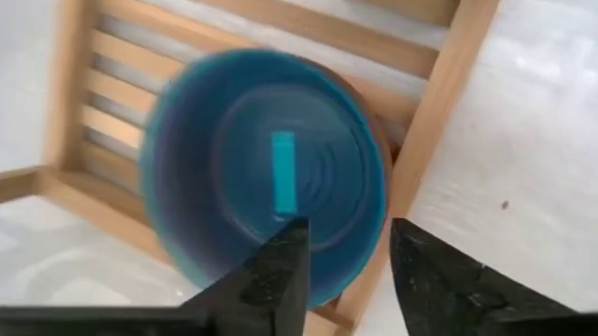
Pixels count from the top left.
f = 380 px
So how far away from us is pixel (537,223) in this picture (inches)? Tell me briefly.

It's roughly 7.6 inches from the lens.

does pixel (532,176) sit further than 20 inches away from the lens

No

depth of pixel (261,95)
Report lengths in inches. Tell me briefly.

Roughly 8.0 inches from the viewpoint.

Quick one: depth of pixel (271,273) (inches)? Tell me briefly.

The depth is 2.8 inches.

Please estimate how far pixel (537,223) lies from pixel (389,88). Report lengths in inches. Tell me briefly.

It comes to 4.2 inches.

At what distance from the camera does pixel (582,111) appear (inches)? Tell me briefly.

Approximately 6.9 inches.

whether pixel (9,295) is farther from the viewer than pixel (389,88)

Yes

